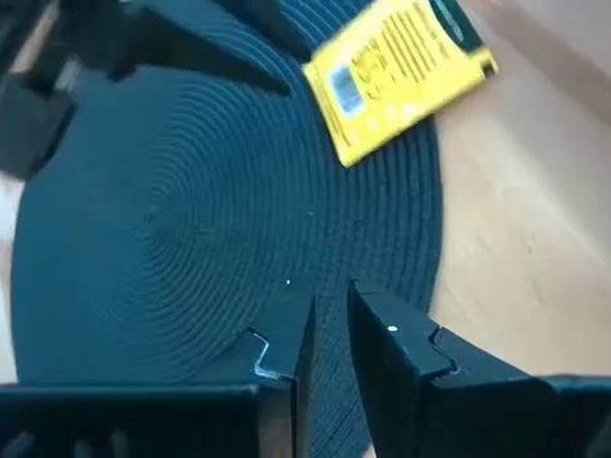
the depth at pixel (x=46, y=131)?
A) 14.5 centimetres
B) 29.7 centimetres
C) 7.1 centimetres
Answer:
A) 14.5 centimetres
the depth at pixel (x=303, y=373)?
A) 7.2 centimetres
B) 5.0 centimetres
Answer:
A) 7.2 centimetres
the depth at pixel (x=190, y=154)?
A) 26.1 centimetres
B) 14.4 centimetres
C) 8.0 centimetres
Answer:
A) 26.1 centimetres
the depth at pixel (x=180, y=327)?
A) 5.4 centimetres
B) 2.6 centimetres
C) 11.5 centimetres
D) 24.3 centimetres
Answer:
D) 24.3 centimetres
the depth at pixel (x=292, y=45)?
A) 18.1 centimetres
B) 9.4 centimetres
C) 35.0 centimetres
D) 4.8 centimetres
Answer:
A) 18.1 centimetres
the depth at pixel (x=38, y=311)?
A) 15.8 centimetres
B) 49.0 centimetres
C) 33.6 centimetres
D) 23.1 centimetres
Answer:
C) 33.6 centimetres
